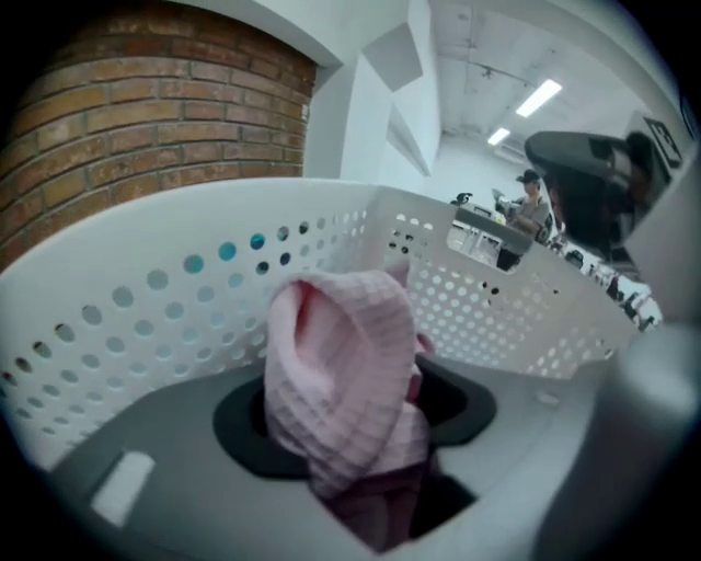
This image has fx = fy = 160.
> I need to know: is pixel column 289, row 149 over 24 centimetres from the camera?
yes
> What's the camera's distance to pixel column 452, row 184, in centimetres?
I'd say 418.4 centimetres.
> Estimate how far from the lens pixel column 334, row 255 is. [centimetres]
Close to 15.2 centimetres.
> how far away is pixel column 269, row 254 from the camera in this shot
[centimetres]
Somewhere near 10.6 centimetres.
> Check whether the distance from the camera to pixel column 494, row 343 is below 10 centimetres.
no
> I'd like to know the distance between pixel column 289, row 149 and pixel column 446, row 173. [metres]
About 5.360 metres.
